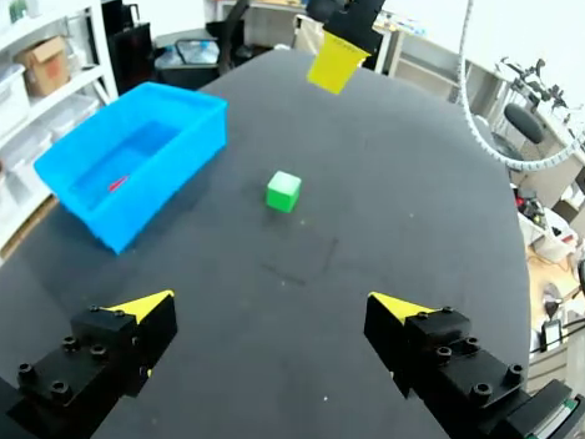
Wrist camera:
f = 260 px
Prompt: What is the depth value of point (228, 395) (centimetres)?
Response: 17.6 cm from the camera.

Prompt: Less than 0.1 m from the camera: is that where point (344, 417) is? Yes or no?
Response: no

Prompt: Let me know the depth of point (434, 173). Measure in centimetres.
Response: Roughly 39.2 cm from the viewpoint.

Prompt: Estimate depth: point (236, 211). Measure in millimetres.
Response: The depth is 294 mm.

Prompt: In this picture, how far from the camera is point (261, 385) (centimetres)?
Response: 18.6 cm or so.

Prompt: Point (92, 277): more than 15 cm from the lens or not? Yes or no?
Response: yes

